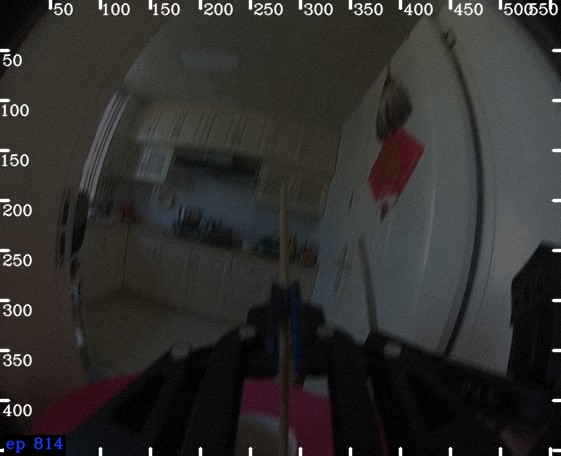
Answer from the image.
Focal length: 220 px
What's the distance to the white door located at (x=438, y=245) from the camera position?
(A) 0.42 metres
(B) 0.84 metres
A
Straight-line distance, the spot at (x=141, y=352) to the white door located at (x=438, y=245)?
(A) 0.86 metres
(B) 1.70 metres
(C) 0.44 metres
B
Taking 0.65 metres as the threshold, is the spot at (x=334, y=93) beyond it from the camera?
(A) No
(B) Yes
B
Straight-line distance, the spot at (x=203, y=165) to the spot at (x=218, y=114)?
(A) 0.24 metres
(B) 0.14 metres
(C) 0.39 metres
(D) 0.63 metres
D
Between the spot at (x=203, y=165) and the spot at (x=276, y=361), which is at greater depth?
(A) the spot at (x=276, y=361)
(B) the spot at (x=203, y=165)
B
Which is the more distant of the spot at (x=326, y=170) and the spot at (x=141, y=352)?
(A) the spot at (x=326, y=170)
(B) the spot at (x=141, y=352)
A
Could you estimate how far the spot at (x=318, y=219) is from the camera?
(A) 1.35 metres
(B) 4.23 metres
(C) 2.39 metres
C
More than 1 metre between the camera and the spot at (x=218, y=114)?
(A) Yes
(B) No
A
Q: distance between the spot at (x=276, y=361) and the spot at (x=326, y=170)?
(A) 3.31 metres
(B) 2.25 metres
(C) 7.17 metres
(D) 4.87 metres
B
